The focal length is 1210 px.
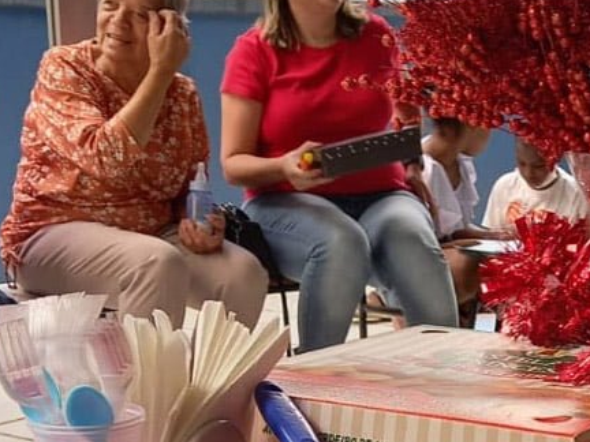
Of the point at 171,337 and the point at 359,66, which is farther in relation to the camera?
the point at 359,66

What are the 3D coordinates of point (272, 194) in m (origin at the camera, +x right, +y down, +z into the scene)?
(-0.05, -0.06, 2.92)

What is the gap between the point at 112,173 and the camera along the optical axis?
8.78 ft

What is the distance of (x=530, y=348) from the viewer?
140 centimetres

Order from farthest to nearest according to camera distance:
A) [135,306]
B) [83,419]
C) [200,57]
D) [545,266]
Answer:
[200,57] > [135,306] > [545,266] > [83,419]

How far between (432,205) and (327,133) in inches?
25.1

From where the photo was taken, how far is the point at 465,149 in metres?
4.15

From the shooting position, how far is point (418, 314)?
9.50 ft

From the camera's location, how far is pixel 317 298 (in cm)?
279

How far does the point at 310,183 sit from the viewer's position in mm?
2693

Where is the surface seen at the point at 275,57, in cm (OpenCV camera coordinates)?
(-5, -39, 295)

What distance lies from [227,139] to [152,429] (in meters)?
1.90

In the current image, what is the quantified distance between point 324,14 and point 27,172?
0.81 metres

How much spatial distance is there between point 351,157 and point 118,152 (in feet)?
1.66

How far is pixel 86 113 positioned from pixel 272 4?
576 mm

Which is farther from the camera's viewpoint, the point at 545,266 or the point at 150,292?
the point at 150,292

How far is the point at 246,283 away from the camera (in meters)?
2.73

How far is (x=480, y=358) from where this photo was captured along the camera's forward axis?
1350 mm

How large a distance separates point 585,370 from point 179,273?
1.50 m

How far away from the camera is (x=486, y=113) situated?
137 cm

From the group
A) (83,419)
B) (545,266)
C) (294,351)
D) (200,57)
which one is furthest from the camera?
(200,57)

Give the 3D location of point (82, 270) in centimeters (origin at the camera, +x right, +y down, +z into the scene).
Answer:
(-45, 11, 261)

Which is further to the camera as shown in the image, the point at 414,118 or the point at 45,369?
the point at 414,118
